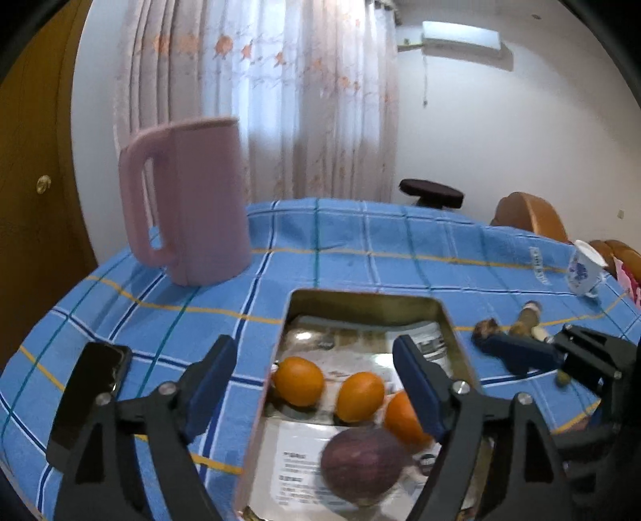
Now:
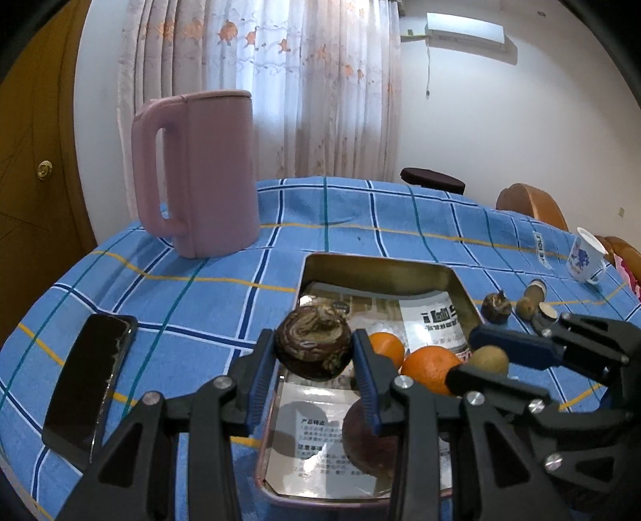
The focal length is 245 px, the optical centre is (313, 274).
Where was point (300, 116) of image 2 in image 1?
[297, 129]
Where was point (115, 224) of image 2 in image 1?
[113, 240]
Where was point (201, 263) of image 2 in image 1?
[193, 291]
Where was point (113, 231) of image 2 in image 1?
[112, 247]
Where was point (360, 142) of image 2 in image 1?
[358, 154]
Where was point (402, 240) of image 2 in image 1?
[394, 264]
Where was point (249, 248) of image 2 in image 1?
[240, 275]
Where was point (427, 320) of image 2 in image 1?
hidden
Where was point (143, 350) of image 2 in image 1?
[137, 380]
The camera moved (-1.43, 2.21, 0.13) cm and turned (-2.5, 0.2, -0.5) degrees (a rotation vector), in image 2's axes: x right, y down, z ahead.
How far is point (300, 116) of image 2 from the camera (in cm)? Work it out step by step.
Match in image 1: (297, 129)
Lens distortion: too large to triangulate
Depth by eye ≈ 115.0 cm
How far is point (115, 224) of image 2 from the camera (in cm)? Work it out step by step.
Match in image 1: (113, 240)
Lens distortion: too large to triangulate
Depth by eye ≈ 65.5 cm
